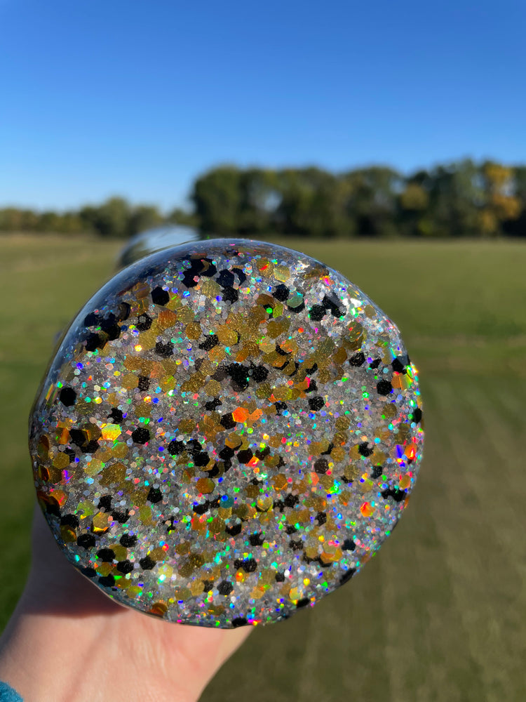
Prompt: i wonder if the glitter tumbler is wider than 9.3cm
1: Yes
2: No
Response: 2

